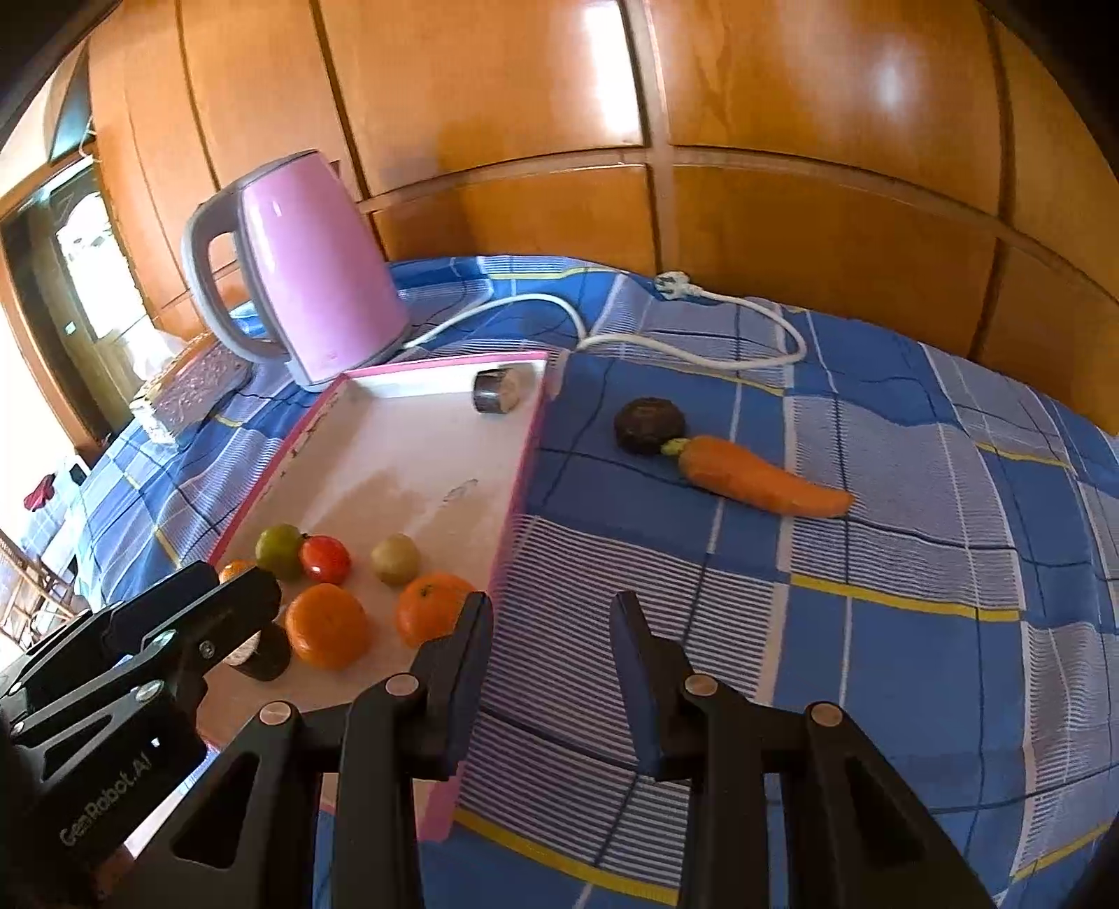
Q1. Given a 20mm finger opening, is the dark round fruit at (647, 422) too wide?
A1. yep

Q2. Imagine sliding the carrot at (761, 479) to where the dark round fruit at (647, 422) is: how far left/right, up/down and forward/back does it go, by the camera's axes? In millimeters, please. Roughly is fine.
A2. left by 54mm, then up by 35mm, then forward by 43mm

